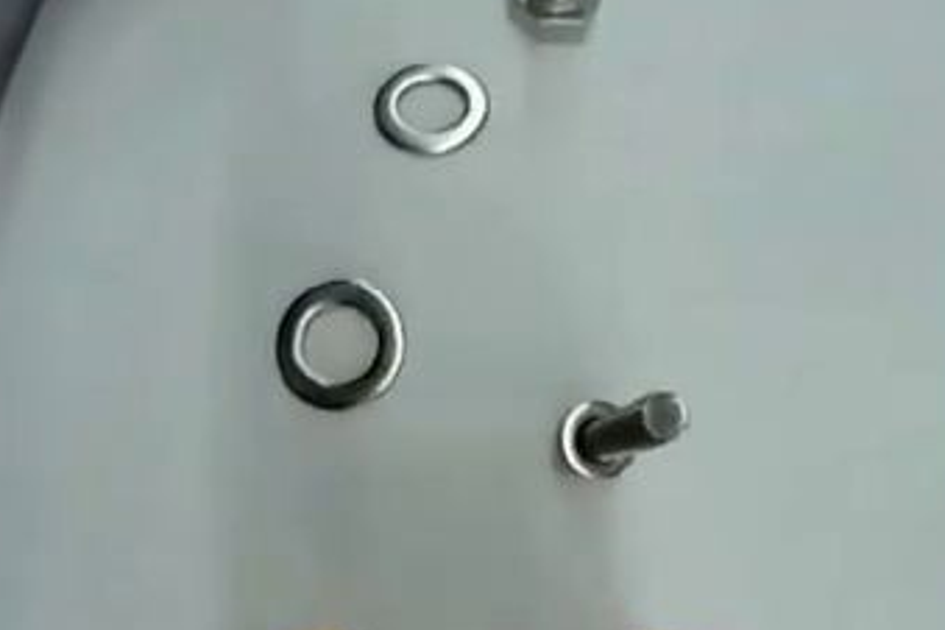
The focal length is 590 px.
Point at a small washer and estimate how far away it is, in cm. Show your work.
Position in the image: (355, 294)
Edge pixels: (340, 280), (340, 408)
Apparent span = 408 - 280 = 128 px
Real span ≈ 3.6 cm
Depth = focal length * real span / apparent span = 590 * 3.6 / 128 = 16.6 cm
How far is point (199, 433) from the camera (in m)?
0.156
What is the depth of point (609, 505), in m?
0.154
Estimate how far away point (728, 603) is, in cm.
14.9
